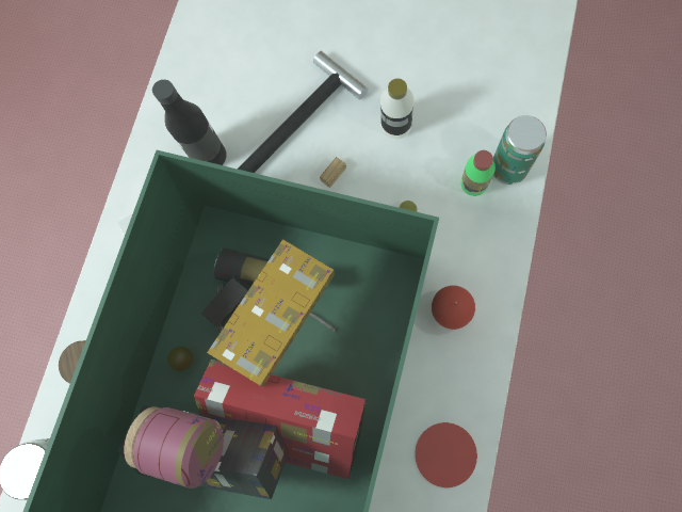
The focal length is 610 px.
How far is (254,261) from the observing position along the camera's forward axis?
98.8 centimetres

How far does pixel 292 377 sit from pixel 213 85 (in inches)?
21.39

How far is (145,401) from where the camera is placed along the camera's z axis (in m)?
0.998

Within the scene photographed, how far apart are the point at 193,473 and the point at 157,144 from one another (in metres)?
0.597

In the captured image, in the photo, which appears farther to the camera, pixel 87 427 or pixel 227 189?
pixel 227 189

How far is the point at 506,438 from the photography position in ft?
5.078

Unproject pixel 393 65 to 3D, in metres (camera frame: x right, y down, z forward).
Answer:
(0.097, -0.348, 1.115)

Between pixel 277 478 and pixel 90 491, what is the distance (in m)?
0.282

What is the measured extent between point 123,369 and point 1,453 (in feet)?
3.178

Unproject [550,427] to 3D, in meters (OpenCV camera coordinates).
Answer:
(0.540, 0.442, 1.546)

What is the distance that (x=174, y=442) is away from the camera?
753mm

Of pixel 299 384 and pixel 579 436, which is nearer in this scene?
pixel 299 384

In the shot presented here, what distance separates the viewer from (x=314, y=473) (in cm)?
95.1

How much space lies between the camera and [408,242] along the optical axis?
3.113 feet

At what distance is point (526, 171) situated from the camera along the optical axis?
990 mm

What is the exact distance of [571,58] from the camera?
1794mm
